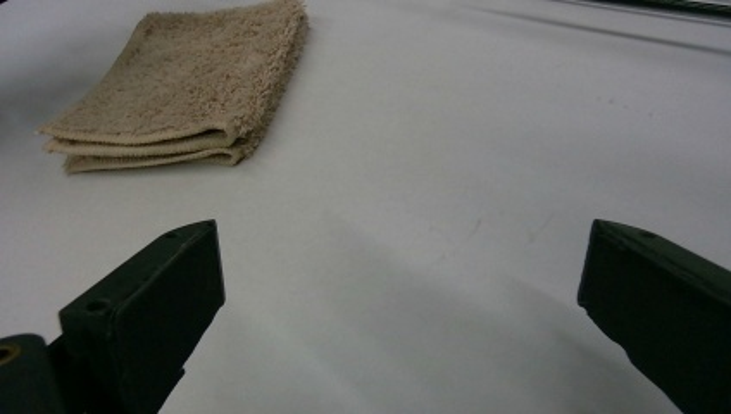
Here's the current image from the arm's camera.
depth to the towel at 190,78: 212 mm
greater camera distance (the point at 126,54, the point at 233,164): the point at 126,54
lens-to-point at 214,259 distance: 87 mm
the point at 168,266 depth value: 69 mm
the point at 476,325/the point at 487,64 closer to camera: the point at 476,325
the point at 473,45 range from camera: 197 mm
